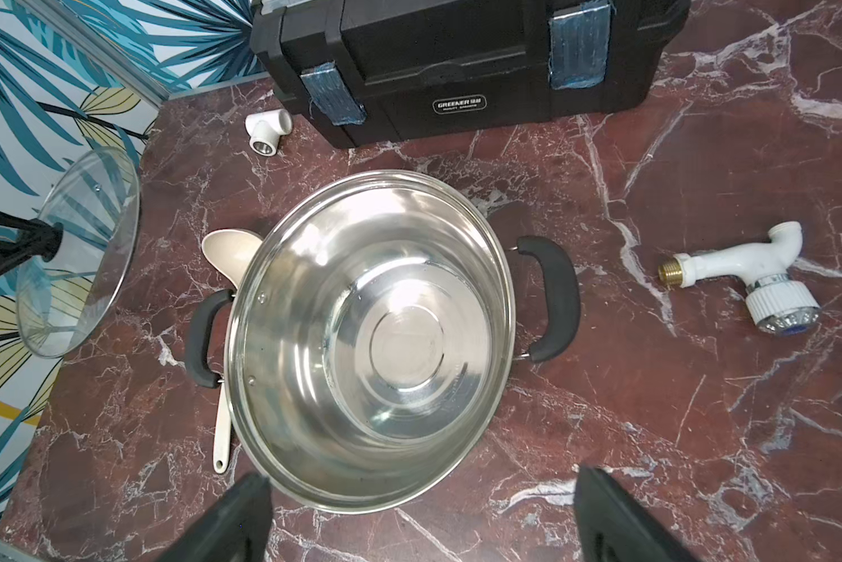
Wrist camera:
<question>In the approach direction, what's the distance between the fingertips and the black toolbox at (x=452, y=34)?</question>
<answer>Around 0.337 meters to go.</answer>
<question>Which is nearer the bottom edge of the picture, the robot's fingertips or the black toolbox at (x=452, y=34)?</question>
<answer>The robot's fingertips are closer to the bottom edge than the black toolbox at (x=452, y=34).</answer>
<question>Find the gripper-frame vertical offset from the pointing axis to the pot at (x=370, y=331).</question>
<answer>The gripper should go 0.163 meters down.</answer>
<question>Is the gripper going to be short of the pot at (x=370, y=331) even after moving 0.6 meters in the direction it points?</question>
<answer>No.</answer>
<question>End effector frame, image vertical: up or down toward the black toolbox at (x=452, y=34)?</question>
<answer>The gripper should go up.</answer>
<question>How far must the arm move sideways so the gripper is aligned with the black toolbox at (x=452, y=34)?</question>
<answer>Looks like 0.028 meters right.</answer>
